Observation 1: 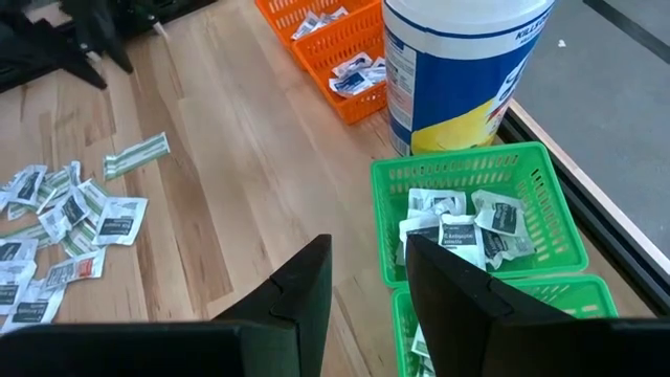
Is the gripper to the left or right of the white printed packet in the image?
right
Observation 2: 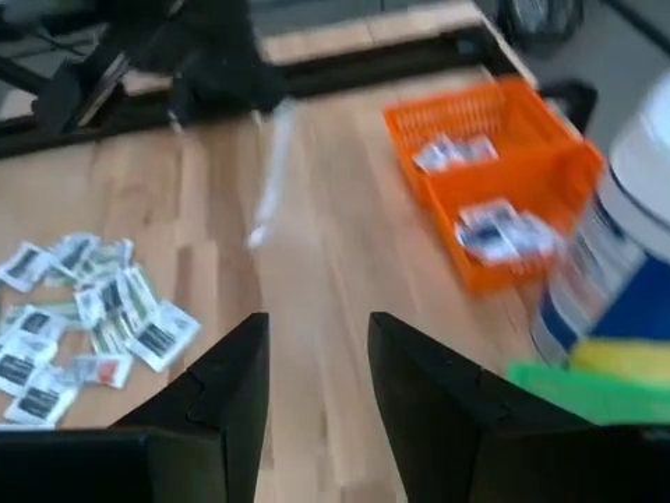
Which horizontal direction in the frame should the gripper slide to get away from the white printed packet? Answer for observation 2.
right
